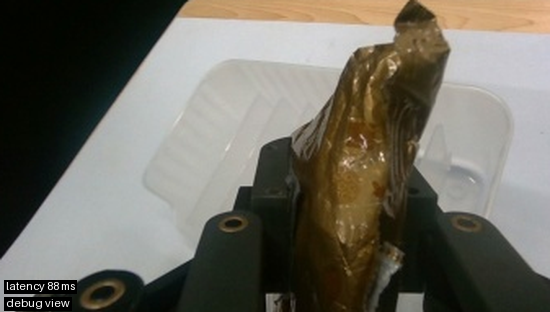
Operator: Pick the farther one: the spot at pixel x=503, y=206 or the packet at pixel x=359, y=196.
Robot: The spot at pixel x=503, y=206 is the farther one.
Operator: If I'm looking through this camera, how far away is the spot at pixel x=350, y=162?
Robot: Roughly 2.7 inches.
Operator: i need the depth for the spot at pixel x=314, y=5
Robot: It's 17.8 inches away.
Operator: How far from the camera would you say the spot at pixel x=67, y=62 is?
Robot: Estimated at 21.5 inches.
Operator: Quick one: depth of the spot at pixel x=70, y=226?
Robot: The camera is 17.6 inches from the spot at pixel x=70, y=226.
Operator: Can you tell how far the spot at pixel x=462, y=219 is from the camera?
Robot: I'd say 2.8 inches.
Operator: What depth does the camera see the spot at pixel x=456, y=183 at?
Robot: 10.1 inches from the camera.
